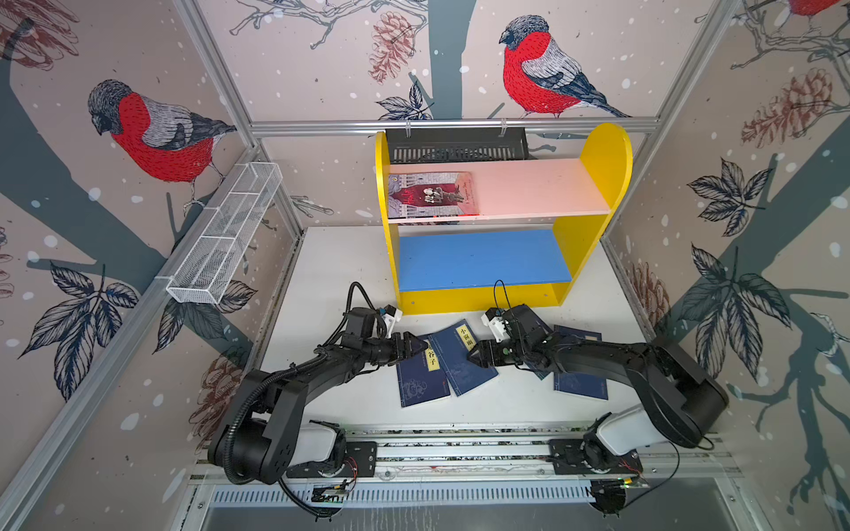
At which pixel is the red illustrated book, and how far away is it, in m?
(411, 195), 0.721 m
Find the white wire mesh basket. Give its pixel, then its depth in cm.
(240, 206), 85.7 cm
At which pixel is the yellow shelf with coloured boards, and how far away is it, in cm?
(538, 222), 125.6 cm
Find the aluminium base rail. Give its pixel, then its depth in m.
(323, 459), 0.626 m
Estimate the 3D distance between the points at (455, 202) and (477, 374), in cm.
45.8
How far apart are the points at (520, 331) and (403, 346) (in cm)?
27.9
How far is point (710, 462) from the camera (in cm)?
74.3
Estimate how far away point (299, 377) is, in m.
0.506
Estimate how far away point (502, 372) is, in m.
0.873
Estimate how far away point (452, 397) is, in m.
0.834
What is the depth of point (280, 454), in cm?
42.8
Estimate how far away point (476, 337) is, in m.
0.931
